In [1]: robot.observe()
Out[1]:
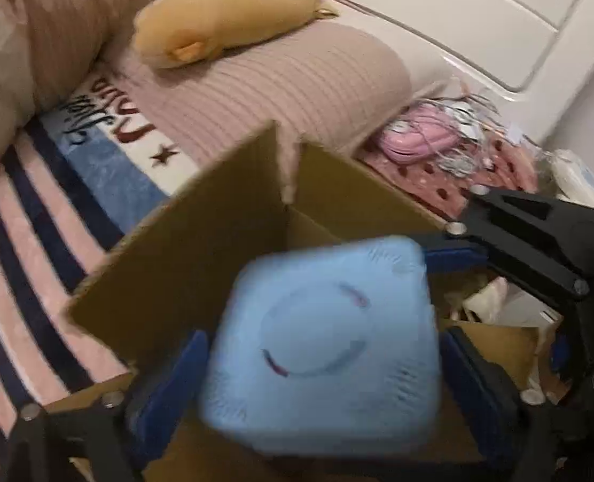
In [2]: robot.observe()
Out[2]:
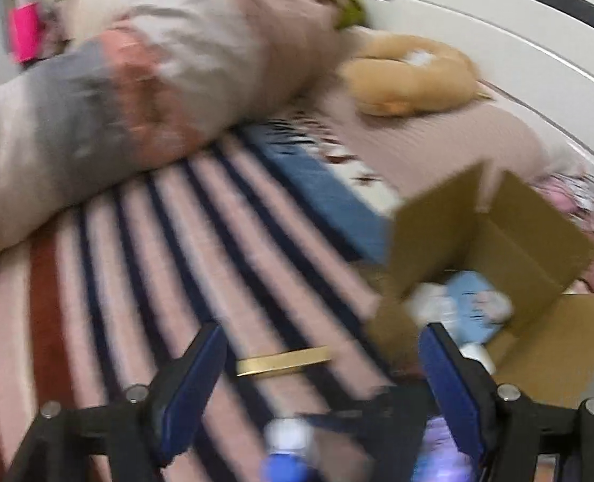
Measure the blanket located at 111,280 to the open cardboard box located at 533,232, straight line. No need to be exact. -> Approx. 52 centimetres.
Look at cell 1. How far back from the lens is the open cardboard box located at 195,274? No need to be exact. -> Approx. 19 centimetres.
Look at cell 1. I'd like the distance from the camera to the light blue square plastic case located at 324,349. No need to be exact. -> Approx. 10 centimetres.
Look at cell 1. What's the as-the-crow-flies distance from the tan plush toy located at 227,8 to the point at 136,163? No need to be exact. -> Approx. 23 centimetres.
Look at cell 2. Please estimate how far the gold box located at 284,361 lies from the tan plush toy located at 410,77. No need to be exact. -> Approx. 49 centimetres.
